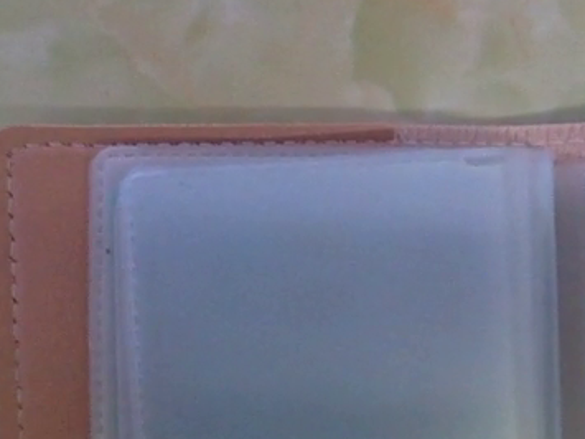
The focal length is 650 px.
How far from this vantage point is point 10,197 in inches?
3.73

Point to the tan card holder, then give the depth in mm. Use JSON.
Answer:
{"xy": [48, 410], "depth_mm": 92}

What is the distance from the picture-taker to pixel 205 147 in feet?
0.322

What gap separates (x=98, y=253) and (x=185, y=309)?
15mm

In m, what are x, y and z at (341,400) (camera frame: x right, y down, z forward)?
(0.007, 0.026, 0.094)

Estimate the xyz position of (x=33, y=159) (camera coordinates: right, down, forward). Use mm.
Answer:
(-38, -9, 95)

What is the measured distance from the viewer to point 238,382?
0.092m

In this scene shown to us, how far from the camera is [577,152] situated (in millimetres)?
104

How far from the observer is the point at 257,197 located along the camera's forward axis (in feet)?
0.306

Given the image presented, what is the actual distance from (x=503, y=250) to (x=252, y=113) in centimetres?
4.3

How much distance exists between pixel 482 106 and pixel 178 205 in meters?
0.051

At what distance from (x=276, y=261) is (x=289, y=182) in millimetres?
12

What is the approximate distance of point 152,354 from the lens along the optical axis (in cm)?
9.2

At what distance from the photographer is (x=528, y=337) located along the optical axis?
0.099 meters

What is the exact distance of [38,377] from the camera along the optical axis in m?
0.093
